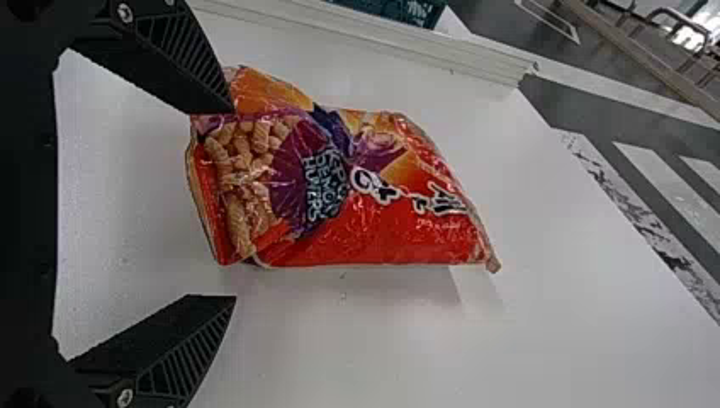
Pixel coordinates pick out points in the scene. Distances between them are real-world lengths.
- How distant is the spot at (627,43) from the spot at (651,75)?
- Straight line: 0.856 meters.
- Which is farther out, the spot at (449,383) or the spot at (656,63)?
- The spot at (656,63) lies farther out.
- Let me check the distance from the spot at (656,63) to the spot at (427,97).
- About 6.958 meters apart.
- What depth would a depth sensor at the camera report for the spot at (627,43)?
- 5.909 meters.
- What's the difference between how far the spot at (651,75) is and how far the spot at (343,351) is from the camera?
- By about 5.197 meters.
- Measure the straight-line distance from the spot at (343,351) to the spot at (296,311).
- It's about 0.036 meters.
- What is the distance between the camera and the spot at (296,311)?
- Depth: 0.217 meters.
- How far does the spot at (427,97) lie from the point of view of this shot?
- It's 0.465 meters away.
